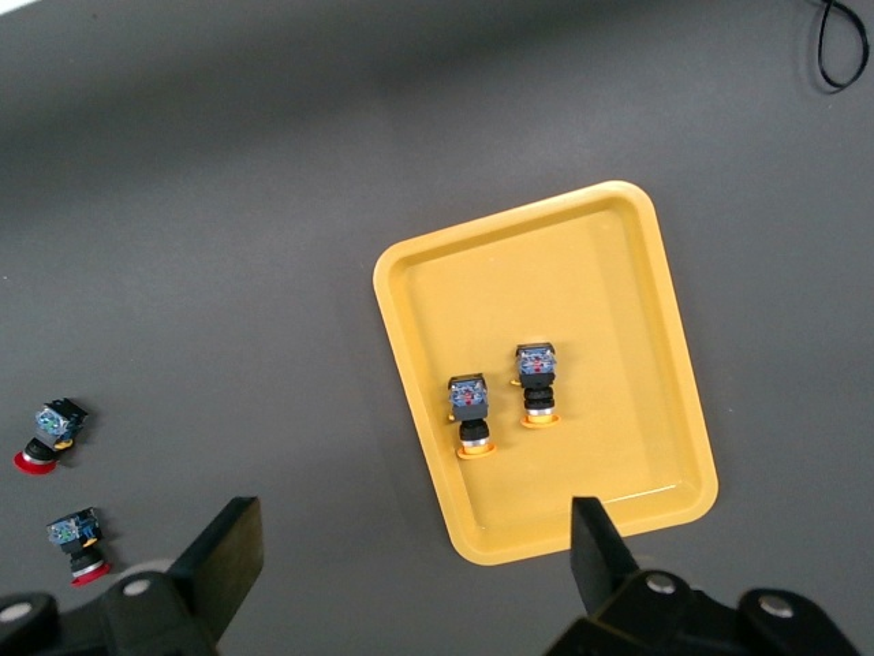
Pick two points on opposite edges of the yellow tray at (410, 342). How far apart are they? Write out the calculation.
Actual size ~ 26.5 cm
Edge pixels: (413, 419), (686, 341)
Size in pixels = sqrt((686 - 413)**2 + (419 - 341)**2) = 284 px
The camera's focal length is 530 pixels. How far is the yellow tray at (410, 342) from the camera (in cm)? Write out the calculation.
Distance = focal length * actual size / size in pixels = 530 * 26.5 / 284 = 49.5 cm
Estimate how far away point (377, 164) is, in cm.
51.3
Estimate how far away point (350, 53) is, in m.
0.50
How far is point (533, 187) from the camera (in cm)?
50.2
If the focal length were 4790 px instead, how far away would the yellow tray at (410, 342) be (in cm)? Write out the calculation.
Distance = focal length * actual size / size in pixels = 4790 * 26.5 / 284 = 447.0 cm
